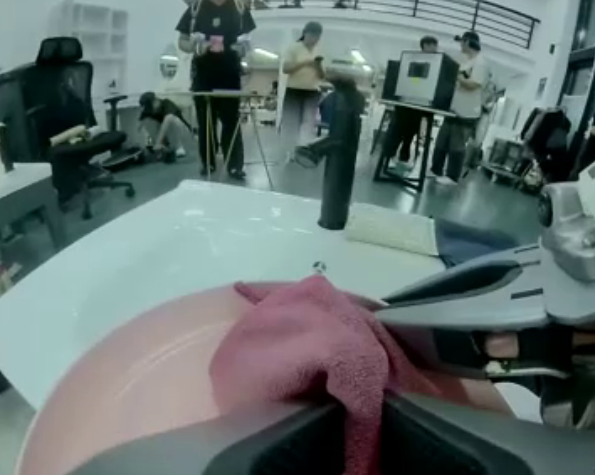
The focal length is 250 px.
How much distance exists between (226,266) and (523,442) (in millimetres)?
308

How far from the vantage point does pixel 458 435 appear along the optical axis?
0.05 m

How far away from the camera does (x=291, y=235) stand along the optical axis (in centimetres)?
34.9

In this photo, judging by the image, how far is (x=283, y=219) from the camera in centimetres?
38.2

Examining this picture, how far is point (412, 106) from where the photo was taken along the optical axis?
2.02 meters

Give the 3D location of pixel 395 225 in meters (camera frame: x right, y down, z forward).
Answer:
(0.136, -0.019, 0.340)

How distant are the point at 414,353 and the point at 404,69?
8.871 ft

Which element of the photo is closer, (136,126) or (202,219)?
(202,219)

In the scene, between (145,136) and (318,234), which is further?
(145,136)

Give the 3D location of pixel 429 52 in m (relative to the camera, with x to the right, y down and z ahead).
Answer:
(1.047, -1.665, 1.806)

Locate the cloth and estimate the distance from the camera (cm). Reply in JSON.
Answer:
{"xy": [301, 344], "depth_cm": 10.3}

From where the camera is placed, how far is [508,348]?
0.07 m

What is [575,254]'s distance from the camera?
5.8cm

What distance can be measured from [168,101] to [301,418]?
11.486 feet

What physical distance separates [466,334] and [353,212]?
295 mm

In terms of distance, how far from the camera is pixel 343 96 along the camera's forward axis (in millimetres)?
277

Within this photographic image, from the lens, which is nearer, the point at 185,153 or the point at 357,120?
the point at 357,120

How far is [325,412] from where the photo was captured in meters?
0.08
